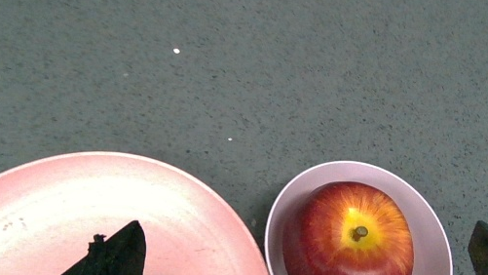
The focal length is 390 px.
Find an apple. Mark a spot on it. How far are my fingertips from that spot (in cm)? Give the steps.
Where the fingertips would meet: pixel (306, 235), depth ≈ 10.2 cm
Apple: pixel (347, 237), depth ≈ 21.5 cm
Forward = object depth − fingertip depth = 21.5 − 10.2 = 11.3 cm
Right of the fingertips ≈ 3.4 cm
Down from the fingertips ≈ 2.2 cm
Distance = √(forward² + right² + down²) = √(11.3² + 3.4² + 2.2²) = 12.0 cm
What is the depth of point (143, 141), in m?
0.31
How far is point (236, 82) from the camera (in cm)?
35.4
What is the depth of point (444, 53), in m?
0.42
